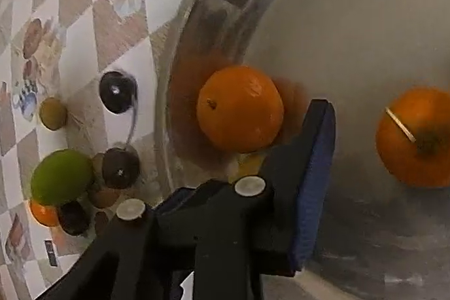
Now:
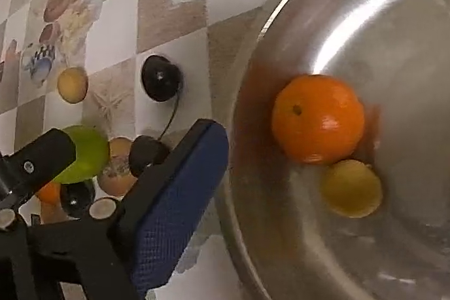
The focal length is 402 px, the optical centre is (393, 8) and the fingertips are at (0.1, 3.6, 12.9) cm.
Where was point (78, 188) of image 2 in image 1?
[72, 206]
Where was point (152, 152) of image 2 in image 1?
[119, 162]
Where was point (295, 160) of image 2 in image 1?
[225, 151]
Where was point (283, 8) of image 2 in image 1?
[193, 7]
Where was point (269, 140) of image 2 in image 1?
[200, 134]
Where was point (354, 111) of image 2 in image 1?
[270, 96]
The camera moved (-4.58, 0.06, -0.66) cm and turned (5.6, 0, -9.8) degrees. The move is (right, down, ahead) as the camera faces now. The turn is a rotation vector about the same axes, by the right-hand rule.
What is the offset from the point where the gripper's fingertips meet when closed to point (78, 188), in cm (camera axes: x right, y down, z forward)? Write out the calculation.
Same point in image 1: (72, 206)
Lens distortion: too large to triangulate
Estimated depth ≈ 18.4 cm
Right of the camera ≈ -20.8 cm
Down from the camera ≈ 11.8 cm
From the fingertips = (right, down, depth) - fingertips = (-20.8, 11.8, 18.4) - (0.1, 3.6, 12.9) = (-20.9, 8.2, 5.5) cm
Is that point where the fingertips would close? no
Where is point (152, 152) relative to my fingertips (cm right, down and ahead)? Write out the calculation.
Same point in image 1: (119, 162)
Lens distortion: too large to triangulate
Estimated depth ≈ 18.6 cm
Right of the camera ≈ -13.5 cm
Down from the camera ≈ 8.1 cm
From the fingertips = (right, down, depth) - fingertips = (-13.5, 8.1, 18.6) - (0.1, 3.6, 12.9) = (-13.6, 4.5, 5.7) cm
Is that point where the fingertips would close? no
